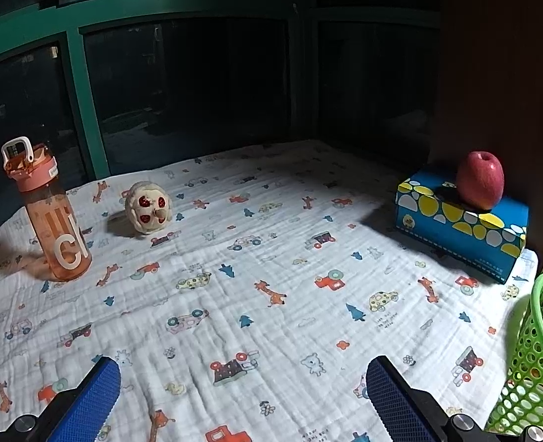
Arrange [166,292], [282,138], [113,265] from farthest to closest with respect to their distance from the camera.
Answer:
[282,138] → [113,265] → [166,292]

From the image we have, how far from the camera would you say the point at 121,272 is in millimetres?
420

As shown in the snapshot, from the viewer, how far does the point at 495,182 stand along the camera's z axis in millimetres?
356

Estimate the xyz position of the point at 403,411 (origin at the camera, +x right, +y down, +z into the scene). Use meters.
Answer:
(0.043, 0.057, 0.075)

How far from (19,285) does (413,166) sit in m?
0.920

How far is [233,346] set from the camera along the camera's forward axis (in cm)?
30.5

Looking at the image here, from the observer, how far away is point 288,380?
0.881ft

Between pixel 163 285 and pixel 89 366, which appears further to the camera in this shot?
pixel 163 285

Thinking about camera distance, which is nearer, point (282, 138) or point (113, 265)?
point (113, 265)

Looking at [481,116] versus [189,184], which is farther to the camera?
[189,184]

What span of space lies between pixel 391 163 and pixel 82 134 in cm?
75.5

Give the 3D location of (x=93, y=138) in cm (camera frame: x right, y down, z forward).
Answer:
(-37.4, -19.4, 56.5)

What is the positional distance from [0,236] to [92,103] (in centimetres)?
35.3

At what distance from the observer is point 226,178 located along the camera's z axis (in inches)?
27.96

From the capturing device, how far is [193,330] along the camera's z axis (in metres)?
0.325

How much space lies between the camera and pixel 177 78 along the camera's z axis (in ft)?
2.155

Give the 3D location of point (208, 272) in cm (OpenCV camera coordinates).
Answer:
(-8.8, 7.1, 41.7)

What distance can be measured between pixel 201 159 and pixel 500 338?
73.2cm

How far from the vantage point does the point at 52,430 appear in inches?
2.00

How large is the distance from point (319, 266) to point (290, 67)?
0.680m

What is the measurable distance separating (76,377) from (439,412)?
34.6cm

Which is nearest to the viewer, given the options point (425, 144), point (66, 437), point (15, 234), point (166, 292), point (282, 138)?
point (66, 437)

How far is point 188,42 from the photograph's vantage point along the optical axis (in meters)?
0.635
